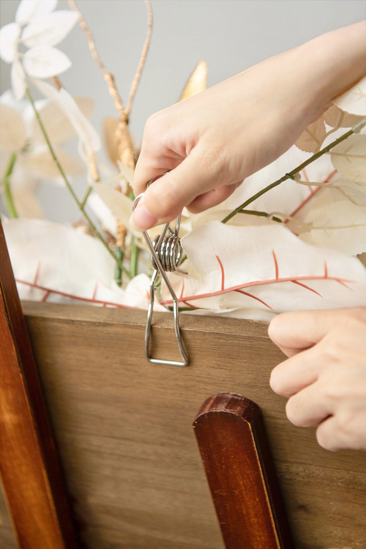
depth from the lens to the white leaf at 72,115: 40.6 centimeters
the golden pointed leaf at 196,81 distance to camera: 40.5 centimeters
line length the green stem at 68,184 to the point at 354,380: 24.6 centimeters
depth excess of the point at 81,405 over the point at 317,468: 5.5 centimeters
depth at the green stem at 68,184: 42.7 centimeters
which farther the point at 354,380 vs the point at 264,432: the point at 264,432
